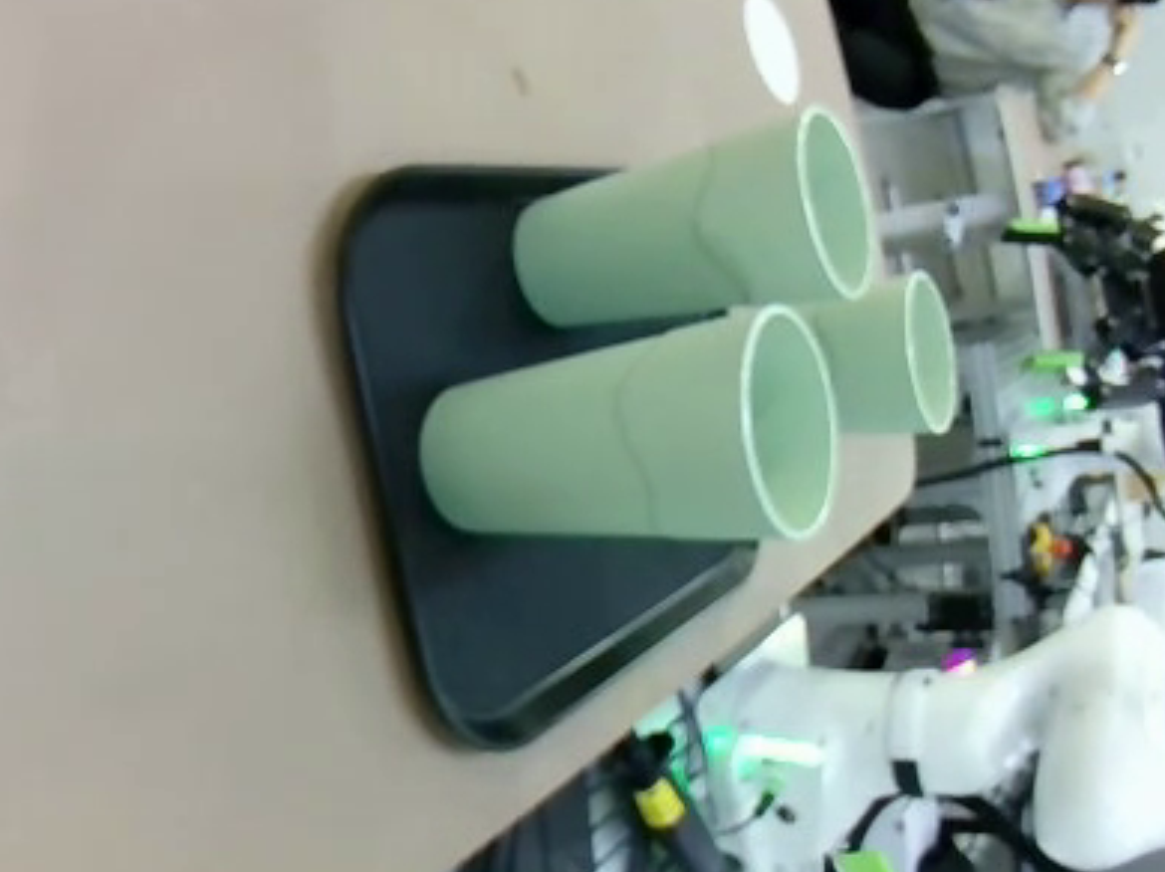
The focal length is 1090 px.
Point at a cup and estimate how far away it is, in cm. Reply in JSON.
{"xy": [757, 219], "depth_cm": 43.4}
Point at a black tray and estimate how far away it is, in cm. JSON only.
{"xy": [518, 622], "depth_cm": 51.3}
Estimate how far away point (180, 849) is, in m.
0.359
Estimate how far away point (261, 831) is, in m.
0.387
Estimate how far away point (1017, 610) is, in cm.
215.3
